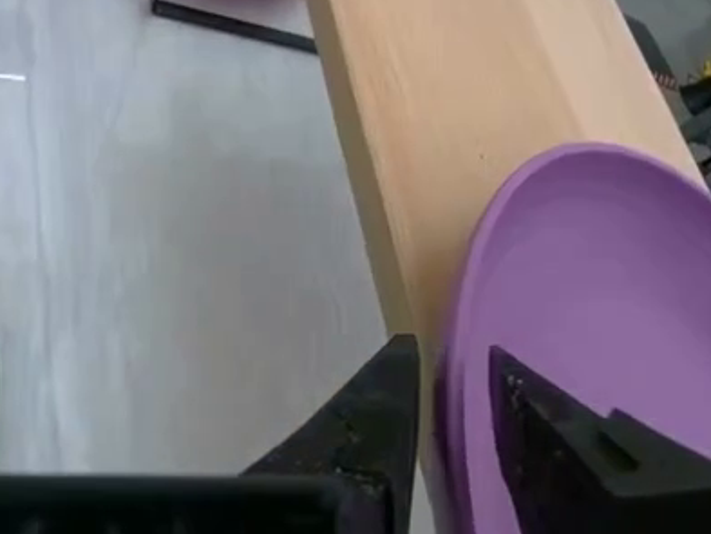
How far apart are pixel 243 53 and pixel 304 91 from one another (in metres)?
0.04

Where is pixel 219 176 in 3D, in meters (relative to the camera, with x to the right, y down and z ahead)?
(-0.067, -0.045, 0.293)

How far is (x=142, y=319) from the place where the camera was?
24.6cm

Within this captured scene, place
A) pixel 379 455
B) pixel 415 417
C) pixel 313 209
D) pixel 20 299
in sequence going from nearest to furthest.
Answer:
1. pixel 379 455
2. pixel 415 417
3. pixel 20 299
4. pixel 313 209

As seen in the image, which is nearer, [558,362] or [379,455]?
[379,455]

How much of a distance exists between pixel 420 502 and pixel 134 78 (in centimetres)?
24.9

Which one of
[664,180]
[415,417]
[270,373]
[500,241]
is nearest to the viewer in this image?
[415,417]

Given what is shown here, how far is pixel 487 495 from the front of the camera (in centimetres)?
11.4

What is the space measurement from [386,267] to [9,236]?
0.557 feet

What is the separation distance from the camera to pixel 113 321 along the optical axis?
0.24 metres

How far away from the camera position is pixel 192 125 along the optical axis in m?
0.30

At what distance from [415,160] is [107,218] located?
15.9 cm

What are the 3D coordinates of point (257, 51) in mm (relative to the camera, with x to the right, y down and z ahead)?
(-56, -125, 340)

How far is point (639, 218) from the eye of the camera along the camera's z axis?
0.18m

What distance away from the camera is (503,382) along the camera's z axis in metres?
0.09

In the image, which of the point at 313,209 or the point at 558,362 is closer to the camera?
the point at 558,362

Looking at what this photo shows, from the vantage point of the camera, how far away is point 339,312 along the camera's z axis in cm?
30.0

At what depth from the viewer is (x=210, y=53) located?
0.32m

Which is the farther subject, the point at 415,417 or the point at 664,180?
the point at 664,180

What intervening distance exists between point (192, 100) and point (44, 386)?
0.16m

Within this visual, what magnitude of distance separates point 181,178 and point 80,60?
7.1 centimetres

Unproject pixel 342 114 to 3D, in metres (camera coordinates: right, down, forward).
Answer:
(-0.003, -0.040, 0.154)

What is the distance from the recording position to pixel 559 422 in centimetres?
7.0
